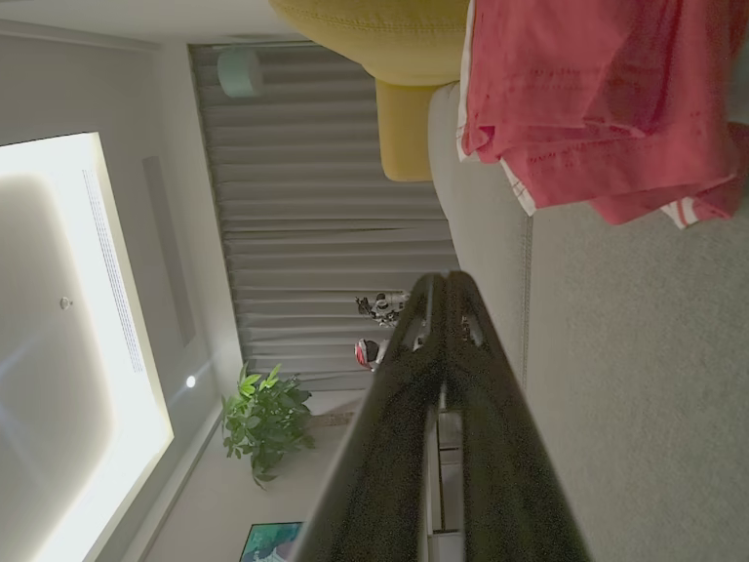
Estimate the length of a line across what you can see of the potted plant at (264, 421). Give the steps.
Real size ≈ 72.9 cm
Edges: (229, 457), (299, 387)
Apparent size = √((299 − 229)² + (457 − 387)²) = 99 px
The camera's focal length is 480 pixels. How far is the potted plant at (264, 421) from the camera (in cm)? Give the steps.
Depth = focal length × real size ÷ apparent size = 480 × 72.9 ÷ 99 = 353.5 cm
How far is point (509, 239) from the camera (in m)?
0.708
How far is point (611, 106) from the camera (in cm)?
13.7
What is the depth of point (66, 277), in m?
2.690
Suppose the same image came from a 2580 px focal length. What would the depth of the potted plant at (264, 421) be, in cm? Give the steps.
Depth = focal length × real size ÷ apparent size = 2580 × 72.9 ÷ 99 = 1899.8 cm
